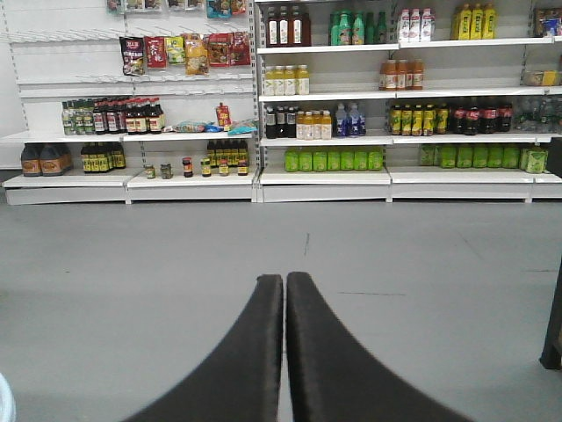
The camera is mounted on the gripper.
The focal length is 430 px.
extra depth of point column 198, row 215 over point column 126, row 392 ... 144 cm.
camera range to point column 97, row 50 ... 317 cm.
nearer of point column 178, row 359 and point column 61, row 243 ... Point column 178, row 359.
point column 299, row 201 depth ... 300 cm.
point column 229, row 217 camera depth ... 279 cm.
